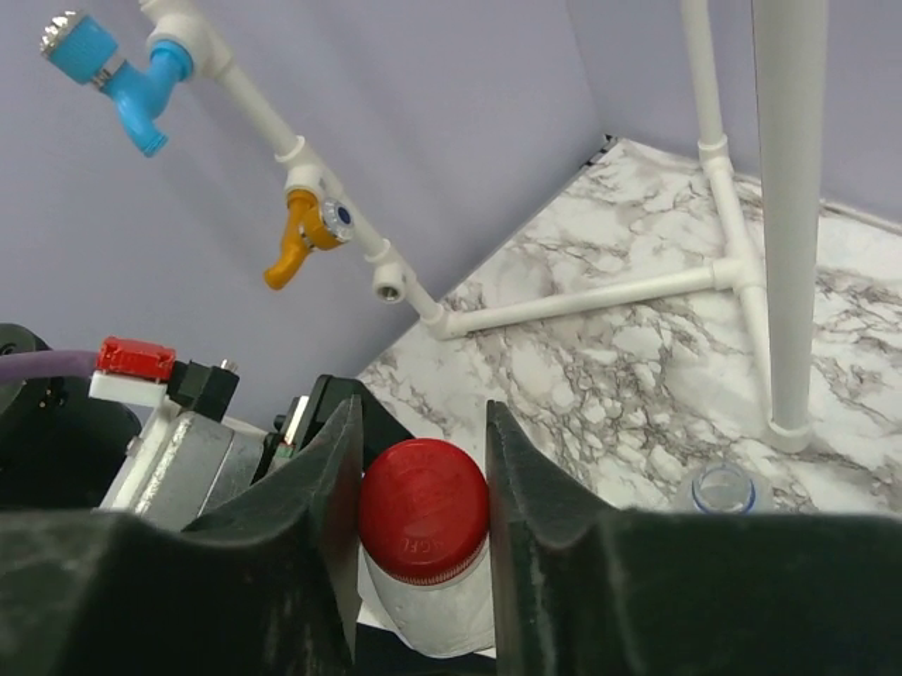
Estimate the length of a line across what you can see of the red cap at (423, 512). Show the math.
Actual span ≈ 3.0 cm
Endpoints: (423, 440), (423, 585)
Span in pixels = 585 − 440 = 145 px
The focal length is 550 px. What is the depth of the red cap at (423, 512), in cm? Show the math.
Depth = focal length × actual span ÷ span in pixels = 550 × 3.0 ÷ 145 = 11.4 cm
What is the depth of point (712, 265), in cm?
59.5
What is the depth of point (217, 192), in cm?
58.9
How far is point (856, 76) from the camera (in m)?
0.498
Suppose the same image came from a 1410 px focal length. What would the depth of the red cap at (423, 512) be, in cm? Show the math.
Depth = focal length × actual span ÷ span in pixels = 1410 × 3.0 ÷ 145 = 29.2 cm
